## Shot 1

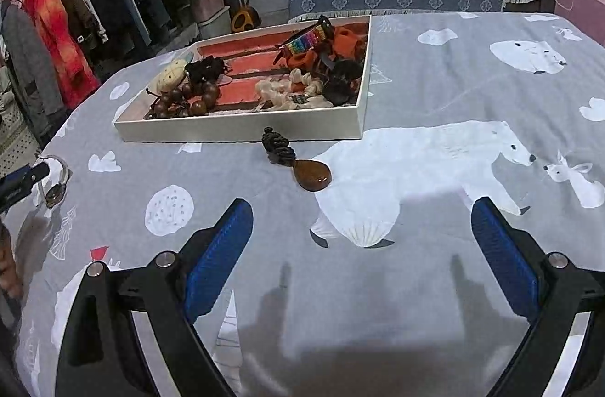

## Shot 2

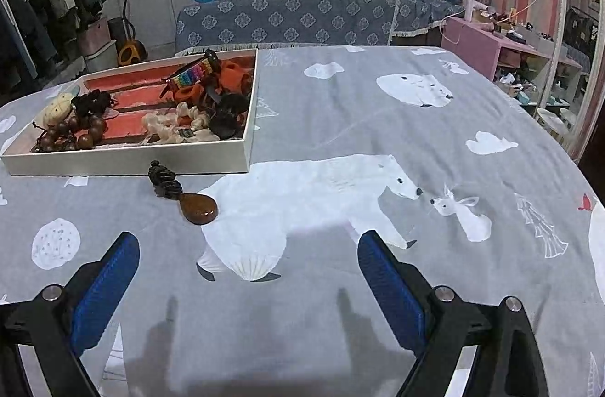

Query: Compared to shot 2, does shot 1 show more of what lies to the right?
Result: no
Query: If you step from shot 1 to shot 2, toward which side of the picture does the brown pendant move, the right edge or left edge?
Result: left edge
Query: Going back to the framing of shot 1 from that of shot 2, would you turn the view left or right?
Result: left
